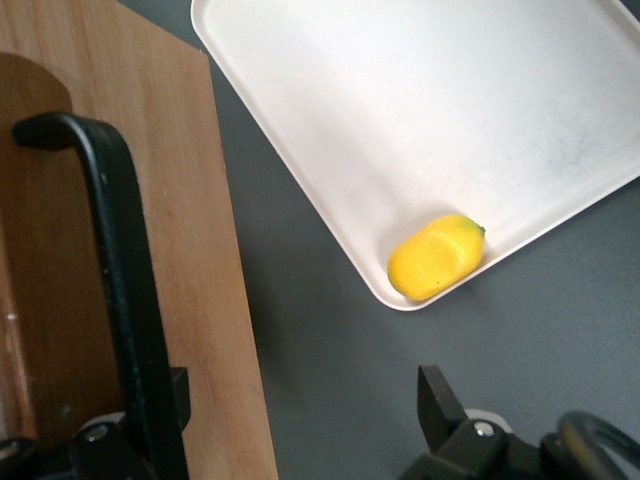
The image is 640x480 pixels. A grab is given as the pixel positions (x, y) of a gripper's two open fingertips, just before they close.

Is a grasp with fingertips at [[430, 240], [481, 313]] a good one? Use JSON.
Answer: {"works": false, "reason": "finger_hits_object"}

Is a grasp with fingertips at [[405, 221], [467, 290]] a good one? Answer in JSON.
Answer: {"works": true}

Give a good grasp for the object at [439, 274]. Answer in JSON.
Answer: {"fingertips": [[411, 220], [464, 289]]}

